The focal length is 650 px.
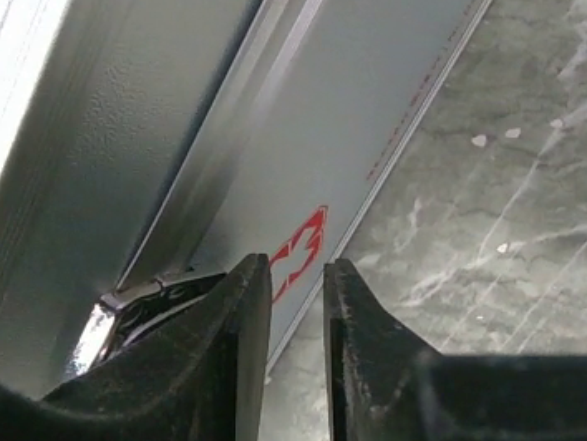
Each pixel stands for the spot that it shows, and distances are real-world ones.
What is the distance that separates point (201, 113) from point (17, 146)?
33 mm

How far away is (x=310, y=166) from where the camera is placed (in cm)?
15.7

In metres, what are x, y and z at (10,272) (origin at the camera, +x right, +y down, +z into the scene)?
(-0.039, 0.007, 0.091)

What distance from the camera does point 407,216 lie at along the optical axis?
0.726 ft

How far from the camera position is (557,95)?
0.641 feet

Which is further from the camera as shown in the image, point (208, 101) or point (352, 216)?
point (352, 216)

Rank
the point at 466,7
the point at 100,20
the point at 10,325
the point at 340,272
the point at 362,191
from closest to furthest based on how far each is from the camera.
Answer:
the point at 100,20 < the point at 10,325 < the point at 340,272 < the point at 466,7 < the point at 362,191

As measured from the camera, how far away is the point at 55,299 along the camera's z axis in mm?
104

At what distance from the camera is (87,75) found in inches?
3.12

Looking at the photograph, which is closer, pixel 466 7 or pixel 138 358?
pixel 138 358

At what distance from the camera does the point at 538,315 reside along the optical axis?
0.206 m

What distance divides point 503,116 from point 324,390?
117 mm

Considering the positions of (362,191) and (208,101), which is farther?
(362,191)

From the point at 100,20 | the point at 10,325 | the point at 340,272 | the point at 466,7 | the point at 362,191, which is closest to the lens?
the point at 100,20

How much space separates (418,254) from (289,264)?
5.3 cm

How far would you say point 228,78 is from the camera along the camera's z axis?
10.3 centimetres

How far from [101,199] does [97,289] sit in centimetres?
2.1

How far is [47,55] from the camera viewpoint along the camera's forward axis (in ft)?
0.240

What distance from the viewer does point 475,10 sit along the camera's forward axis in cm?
19.1

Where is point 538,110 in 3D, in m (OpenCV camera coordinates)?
(0.076, -0.034, 0.199)

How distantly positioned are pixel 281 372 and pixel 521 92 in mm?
133

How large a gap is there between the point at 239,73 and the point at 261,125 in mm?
19

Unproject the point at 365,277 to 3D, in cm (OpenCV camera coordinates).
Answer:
(2.6, 2.0, 23.0)
